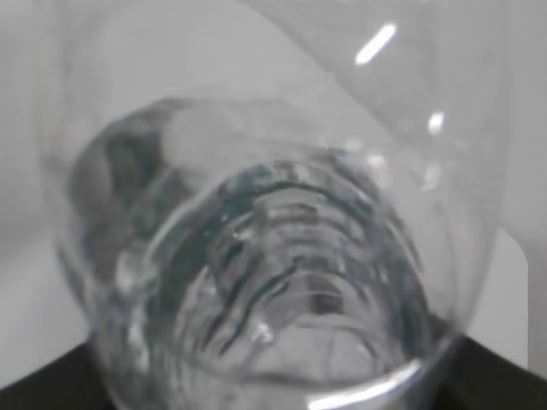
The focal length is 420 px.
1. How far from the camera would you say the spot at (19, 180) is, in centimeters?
It's roughly 27.0 centimeters from the lens.
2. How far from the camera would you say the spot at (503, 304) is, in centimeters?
It's roughly 46.5 centimeters from the lens.
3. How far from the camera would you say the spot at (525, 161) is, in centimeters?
It's roughly 45.9 centimeters from the lens.
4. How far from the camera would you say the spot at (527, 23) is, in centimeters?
It's roughly 38.2 centimeters from the lens.
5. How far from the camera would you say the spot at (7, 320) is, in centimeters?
It's roughly 22.5 centimeters from the lens.
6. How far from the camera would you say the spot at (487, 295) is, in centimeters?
It's roughly 45.9 centimeters from the lens.
